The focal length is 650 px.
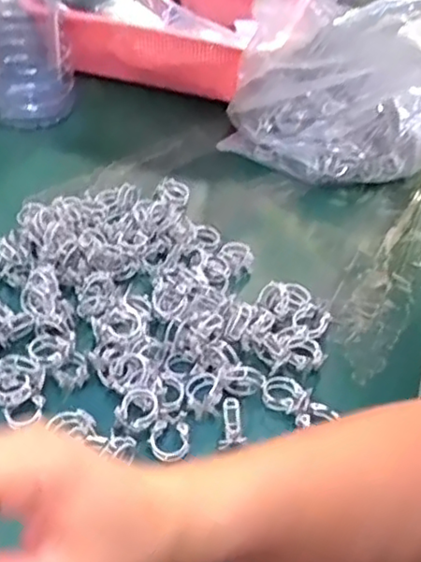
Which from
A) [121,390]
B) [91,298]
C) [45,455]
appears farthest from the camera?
[91,298]

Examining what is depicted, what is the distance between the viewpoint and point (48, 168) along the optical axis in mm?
648

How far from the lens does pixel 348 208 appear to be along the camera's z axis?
63.7cm

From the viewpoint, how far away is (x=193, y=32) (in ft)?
2.516

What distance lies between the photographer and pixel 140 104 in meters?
0.758

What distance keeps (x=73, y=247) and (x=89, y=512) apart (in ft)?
1.031

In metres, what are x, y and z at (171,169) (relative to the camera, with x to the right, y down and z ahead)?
(-0.040, -0.111, 0.665)

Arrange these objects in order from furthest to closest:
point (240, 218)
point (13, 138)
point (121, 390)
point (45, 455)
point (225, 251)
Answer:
point (13, 138)
point (240, 218)
point (225, 251)
point (121, 390)
point (45, 455)

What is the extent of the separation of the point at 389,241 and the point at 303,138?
12.9 centimetres

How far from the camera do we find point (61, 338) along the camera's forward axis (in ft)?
1.483

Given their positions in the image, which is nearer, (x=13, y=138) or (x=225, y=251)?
(x=225, y=251)

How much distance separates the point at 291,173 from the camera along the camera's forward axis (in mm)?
655

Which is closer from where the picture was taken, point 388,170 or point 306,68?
point 306,68

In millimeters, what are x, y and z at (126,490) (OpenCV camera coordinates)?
(-31, 78, 235)

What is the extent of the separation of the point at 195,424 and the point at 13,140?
1.322 feet

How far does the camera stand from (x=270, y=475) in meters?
0.294

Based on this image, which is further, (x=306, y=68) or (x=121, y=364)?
(x=306, y=68)

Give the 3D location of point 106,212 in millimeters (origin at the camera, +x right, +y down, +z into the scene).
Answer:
(-92, -60, 575)

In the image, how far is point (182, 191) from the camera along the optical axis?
61.6 cm

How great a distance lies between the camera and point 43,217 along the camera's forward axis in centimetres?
52.7

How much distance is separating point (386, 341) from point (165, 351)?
17.0 cm

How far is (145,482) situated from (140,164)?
0.472m

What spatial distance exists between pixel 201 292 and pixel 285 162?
0.226 meters
